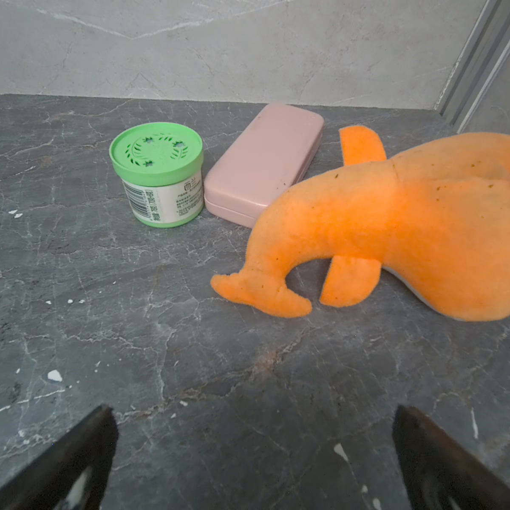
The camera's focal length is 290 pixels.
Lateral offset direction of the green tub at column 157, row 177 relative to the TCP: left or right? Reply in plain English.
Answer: Going by the photo, left.
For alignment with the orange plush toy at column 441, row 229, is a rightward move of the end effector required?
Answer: Yes.
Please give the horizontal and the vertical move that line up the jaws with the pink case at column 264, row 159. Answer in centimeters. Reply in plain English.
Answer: The offset is 0.1 cm right and 4.7 cm up.
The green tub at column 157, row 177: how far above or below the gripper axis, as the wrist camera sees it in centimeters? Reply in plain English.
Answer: Estimate: 4.5 cm up.
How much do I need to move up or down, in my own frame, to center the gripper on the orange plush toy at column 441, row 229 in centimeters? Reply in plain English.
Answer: I'd say 2.8 cm up.
